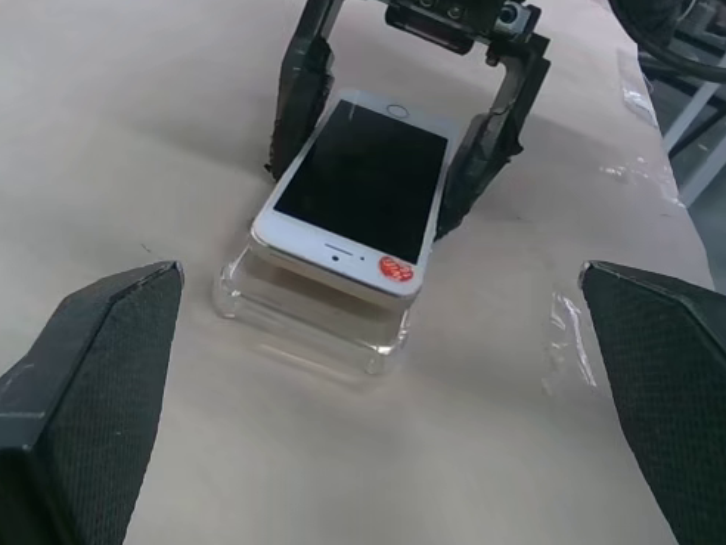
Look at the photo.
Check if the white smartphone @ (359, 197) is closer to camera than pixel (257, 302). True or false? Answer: False
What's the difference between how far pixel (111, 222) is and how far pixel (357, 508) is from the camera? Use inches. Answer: 1.7 inches
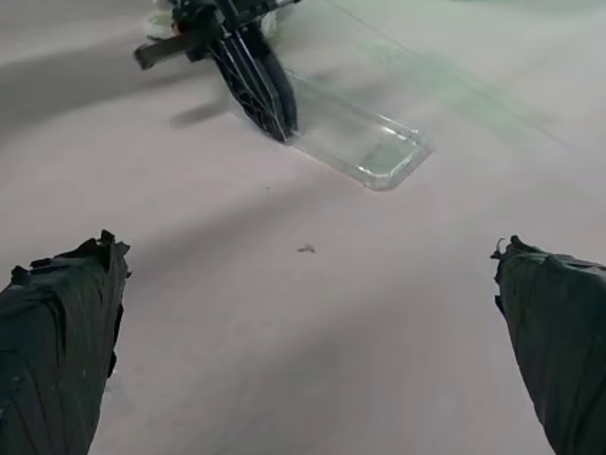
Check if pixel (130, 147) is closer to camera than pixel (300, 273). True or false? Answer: False
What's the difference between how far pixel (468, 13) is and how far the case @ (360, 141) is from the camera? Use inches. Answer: 6.1 inches
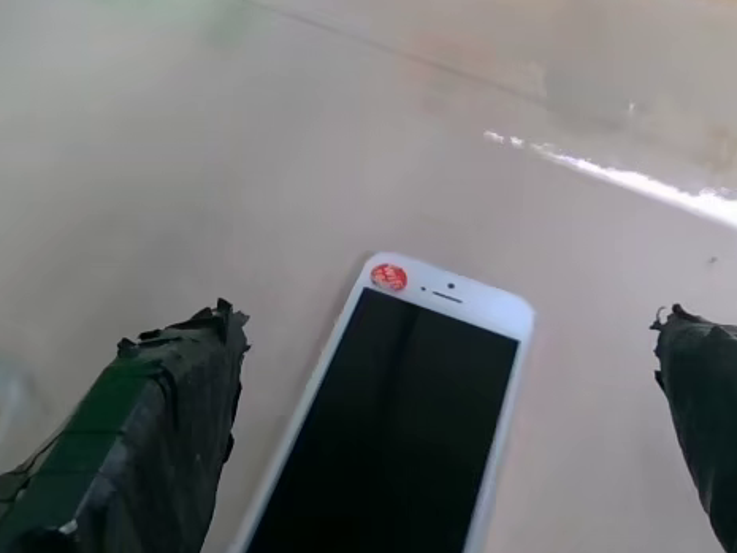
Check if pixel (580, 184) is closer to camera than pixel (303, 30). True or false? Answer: True
